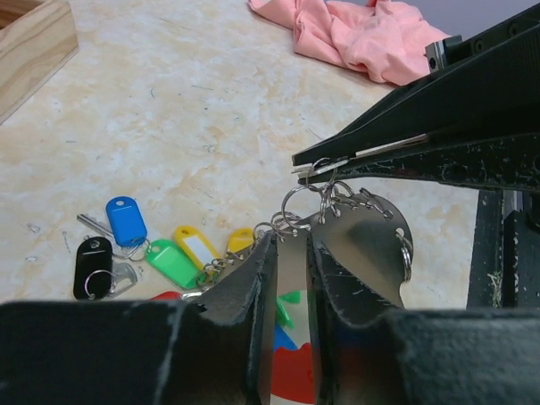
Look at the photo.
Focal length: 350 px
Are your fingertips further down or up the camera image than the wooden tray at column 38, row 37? The fingertips are further down in the camera image.
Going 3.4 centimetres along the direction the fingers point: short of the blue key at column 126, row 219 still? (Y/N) Y
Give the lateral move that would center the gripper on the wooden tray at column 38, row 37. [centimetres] About 23.4 centimetres left.
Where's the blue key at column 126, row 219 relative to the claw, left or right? From what I can see, left.
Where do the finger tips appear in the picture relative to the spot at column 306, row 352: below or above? In the picture, the finger tips are above the spot at column 306, row 352.
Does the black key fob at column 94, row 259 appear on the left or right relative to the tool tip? It's left for the black key fob at column 94, row 259.
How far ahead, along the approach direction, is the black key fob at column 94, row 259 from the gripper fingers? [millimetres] Approx. 35 millimetres.
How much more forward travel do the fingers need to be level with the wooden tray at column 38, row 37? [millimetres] That'd be 232 millimetres.
